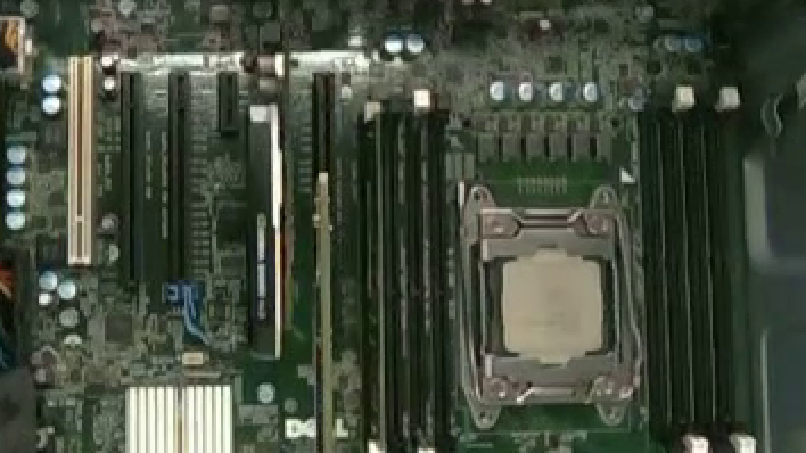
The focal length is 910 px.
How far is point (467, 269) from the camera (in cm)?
38.7
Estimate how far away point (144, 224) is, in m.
0.38
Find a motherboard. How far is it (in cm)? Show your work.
Pixel: (374, 242)
Edges: (17, 321), (739, 276)
Size in pixels = √((739 - 17)² + (321 - 276)²) = 723 px
Actual size ≈ 31.0 cm
Depth = focal length × actual size / size in pixels = 910 × 31.0 / 723 = 39.0 cm
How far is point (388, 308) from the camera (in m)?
0.38
